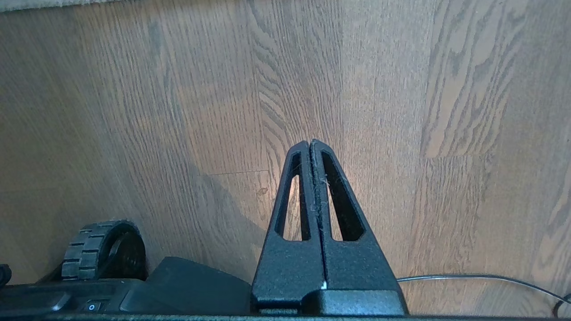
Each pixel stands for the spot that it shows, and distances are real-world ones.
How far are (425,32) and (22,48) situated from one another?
0.57m

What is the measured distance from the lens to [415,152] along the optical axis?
46.5cm

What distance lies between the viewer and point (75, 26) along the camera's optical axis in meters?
0.40

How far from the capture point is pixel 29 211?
0.53m

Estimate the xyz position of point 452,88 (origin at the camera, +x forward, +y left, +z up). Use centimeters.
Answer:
(42.4, -24.7, 11.0)

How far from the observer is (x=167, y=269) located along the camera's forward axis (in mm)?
495

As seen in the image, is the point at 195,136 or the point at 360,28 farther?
the point at 195,136

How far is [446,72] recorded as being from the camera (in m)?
0.41

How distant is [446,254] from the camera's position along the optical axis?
54.7 centimetres

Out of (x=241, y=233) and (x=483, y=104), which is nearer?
(x=483, y=104)

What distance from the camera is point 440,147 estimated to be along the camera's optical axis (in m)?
0.46

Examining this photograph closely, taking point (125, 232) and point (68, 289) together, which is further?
point (125, 232)

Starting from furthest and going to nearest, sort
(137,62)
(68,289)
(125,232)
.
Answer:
1. (125,232)
2. (137,62)
3. (68,289)

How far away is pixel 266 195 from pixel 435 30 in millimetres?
359

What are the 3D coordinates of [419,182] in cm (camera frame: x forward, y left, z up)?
(48.6, -22.7, -3.5)

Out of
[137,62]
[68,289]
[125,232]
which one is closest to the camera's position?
[68,289]

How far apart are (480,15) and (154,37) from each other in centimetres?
45.3

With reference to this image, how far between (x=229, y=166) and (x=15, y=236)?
45.3cm

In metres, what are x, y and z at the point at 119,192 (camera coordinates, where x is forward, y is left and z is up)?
(0.511, 0.297, -0.056)

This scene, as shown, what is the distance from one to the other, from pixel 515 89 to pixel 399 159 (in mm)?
196

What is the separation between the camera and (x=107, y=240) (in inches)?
17.54

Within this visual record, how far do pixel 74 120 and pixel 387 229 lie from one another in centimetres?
56.3

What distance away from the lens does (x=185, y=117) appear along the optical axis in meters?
0.45
